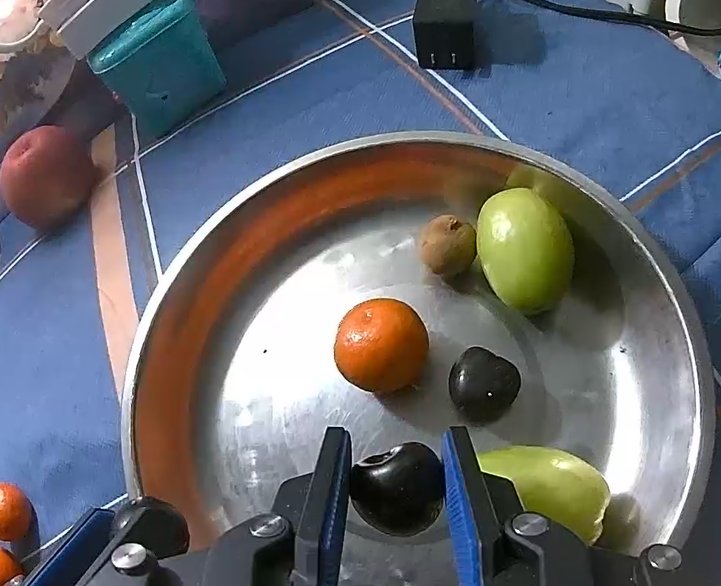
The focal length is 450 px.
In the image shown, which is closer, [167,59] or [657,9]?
[167,59]

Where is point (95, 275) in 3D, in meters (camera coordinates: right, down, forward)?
(-0.173, -0.014, 0.258)

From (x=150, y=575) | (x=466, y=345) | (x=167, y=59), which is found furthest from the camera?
(x=167, y=59)

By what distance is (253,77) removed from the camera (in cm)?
31.2

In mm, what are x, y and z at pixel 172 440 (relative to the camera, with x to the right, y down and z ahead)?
(-84, 64, 181)

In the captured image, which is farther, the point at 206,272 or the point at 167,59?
the point at 167,59

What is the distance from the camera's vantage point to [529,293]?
0.535ft

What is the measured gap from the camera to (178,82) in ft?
0.933

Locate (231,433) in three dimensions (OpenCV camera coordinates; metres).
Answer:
(-0.059, 0.063, 0.193)

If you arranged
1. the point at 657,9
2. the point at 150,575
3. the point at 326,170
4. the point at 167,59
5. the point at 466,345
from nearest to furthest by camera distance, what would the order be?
the point at 150,575 → the point at 466,345 → the point at 326,170 → the point at 167,59 → the point at 657,9

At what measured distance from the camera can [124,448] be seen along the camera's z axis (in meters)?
0.165

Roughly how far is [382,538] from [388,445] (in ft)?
0.127

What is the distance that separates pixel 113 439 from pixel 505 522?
20.5 centimetres

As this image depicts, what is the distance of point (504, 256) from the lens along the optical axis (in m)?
0.167

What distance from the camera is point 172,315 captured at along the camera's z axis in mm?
195

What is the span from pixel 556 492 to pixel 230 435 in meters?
0.140

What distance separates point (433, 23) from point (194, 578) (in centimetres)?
28.5

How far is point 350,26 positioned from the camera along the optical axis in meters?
0.318

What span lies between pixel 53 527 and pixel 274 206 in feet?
0.728

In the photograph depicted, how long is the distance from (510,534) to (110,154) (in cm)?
37.6

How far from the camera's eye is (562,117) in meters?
0.231

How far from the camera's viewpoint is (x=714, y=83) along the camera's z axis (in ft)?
0.733

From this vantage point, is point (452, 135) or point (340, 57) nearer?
point (452, 135)
